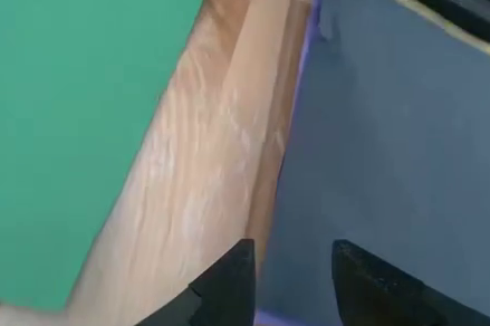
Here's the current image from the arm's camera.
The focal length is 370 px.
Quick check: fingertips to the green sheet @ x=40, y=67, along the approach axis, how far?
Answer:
0.060 m
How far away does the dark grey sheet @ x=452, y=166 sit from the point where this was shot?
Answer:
0.199 m
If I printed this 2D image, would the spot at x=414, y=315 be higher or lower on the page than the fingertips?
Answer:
Lower
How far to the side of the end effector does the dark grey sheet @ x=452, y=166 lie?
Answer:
Right by 0.093 m
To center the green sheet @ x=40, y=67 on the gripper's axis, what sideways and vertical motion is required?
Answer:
Left by 0.102 m and up by 0.053 m
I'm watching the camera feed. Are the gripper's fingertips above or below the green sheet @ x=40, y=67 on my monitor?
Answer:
Below
